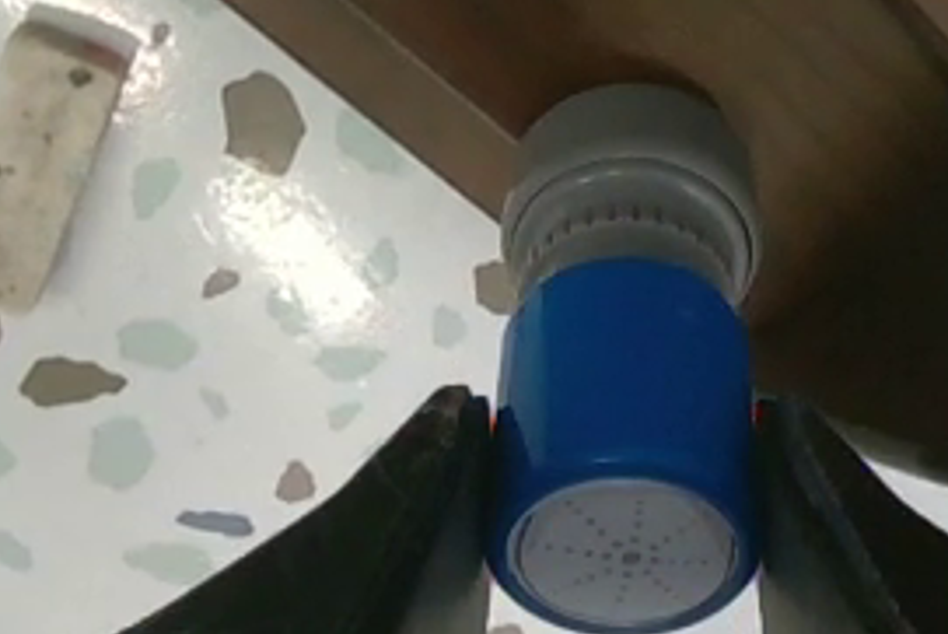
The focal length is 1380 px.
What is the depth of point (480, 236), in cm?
28.3
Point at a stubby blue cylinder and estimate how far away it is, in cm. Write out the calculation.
Location: (627, 411)
Edges: (615, 631), (646, 261)
Apparent size = √((646 − 615)² + (631 − 261)²) = 371 px
Actual size ≈ 3.8 cm
Depth = focal length × actual size ÷ apparent size = 1380 × 3.8 ÷ 371 = 14.1 cm
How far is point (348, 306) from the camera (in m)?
0.286
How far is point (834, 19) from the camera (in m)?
0.180
